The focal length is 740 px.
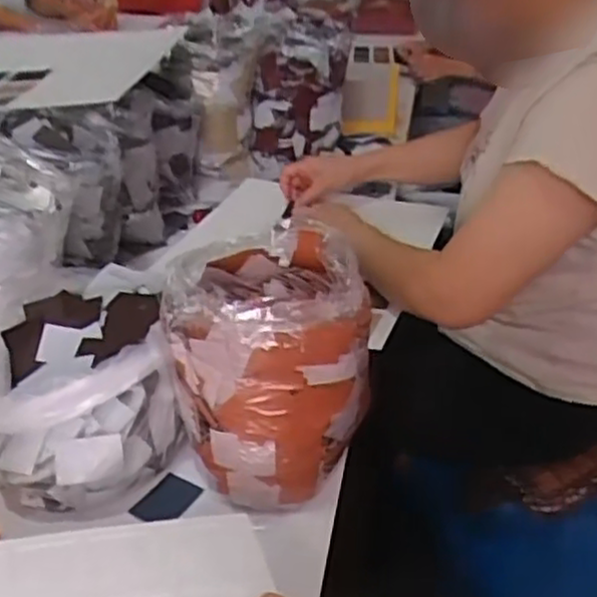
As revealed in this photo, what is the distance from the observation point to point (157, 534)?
0.610 m

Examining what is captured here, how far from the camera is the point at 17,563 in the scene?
1.859ft

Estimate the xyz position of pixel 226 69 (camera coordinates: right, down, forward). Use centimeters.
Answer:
(-14.0, -43.6, 145.1)

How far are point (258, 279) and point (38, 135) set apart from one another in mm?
507

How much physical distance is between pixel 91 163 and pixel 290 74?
1.944 feet

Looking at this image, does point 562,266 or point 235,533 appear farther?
point 562,266

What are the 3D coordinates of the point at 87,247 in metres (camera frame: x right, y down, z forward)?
(-0.296, -0.071, 1.035)

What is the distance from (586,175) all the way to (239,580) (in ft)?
1.648

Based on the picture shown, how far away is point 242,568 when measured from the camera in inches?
23.01

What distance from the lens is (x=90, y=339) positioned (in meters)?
0.788

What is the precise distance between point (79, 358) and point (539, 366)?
0.552 meters

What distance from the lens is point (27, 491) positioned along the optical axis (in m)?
0.702

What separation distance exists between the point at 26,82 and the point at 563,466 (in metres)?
1.050

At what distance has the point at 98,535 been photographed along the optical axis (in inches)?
24.00

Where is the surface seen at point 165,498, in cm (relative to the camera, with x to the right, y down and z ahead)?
(-14.0, 21.0, 75.8)

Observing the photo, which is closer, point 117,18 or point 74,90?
point 74,90

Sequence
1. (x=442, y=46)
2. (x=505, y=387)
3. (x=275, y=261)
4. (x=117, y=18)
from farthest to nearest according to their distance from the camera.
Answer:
(x=117, y=18) → (x=442, y=46) → (x=505, y=387) → (x=275, y=261)

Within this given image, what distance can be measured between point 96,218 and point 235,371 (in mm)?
460

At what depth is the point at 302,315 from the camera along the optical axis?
654 millimetres

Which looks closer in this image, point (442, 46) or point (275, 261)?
point (275, 261)

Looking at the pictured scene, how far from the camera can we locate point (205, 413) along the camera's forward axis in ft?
2.322

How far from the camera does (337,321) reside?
65.8cm

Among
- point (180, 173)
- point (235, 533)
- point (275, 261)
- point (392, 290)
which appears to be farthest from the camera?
point (180, 173)
